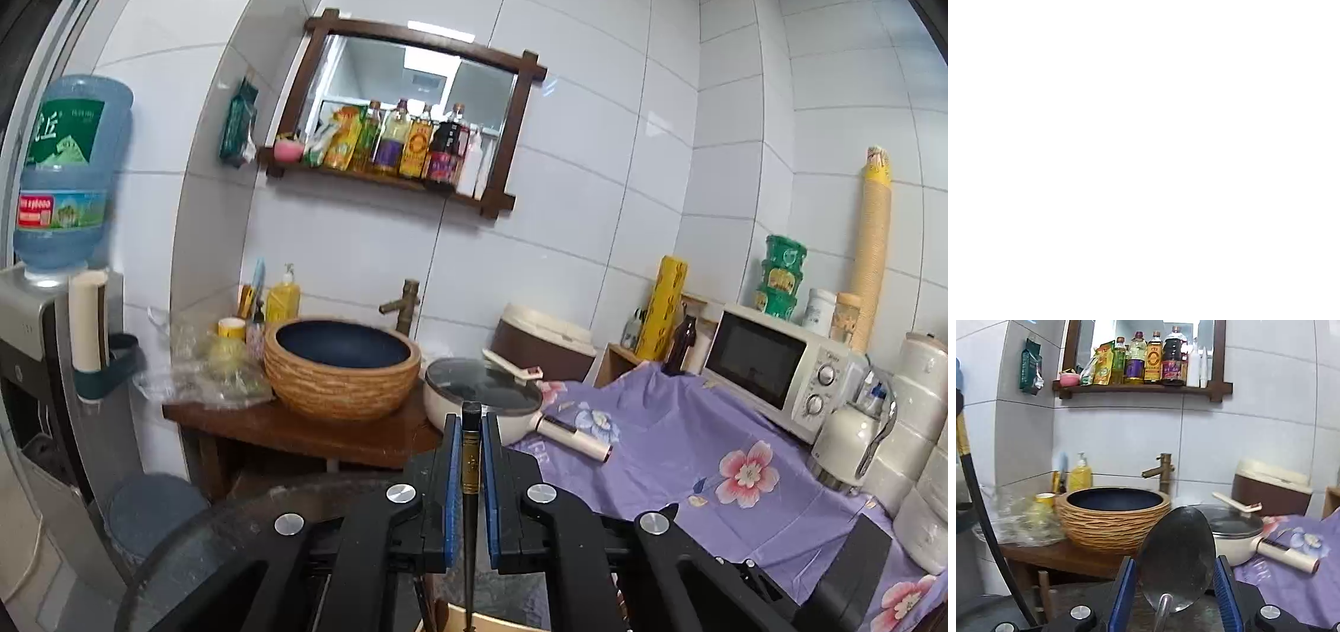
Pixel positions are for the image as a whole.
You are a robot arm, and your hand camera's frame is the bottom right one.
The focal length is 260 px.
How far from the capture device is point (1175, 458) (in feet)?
3.586

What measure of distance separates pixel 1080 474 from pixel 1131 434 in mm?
279

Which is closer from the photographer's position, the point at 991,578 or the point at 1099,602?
the point at 1099,602

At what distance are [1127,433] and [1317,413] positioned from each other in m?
0.848

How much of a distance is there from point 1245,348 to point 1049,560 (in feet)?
3.633

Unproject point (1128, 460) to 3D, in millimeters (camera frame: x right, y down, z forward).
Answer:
(-84, -68, 1127)

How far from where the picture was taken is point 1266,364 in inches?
38.21

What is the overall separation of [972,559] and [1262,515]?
1119 millimetres

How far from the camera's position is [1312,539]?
607 millimetres

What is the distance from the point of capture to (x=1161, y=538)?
0.122 metres

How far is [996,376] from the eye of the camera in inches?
29.43

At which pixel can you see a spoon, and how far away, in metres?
[1174,560], 0.118 metres

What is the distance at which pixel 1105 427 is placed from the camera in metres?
1.125

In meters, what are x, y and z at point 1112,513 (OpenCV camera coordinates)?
(-0.098, 0.103, 0.715)

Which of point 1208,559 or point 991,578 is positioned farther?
point 991,578

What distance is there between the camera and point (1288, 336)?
3.047 ft

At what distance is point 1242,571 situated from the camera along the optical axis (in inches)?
26.24
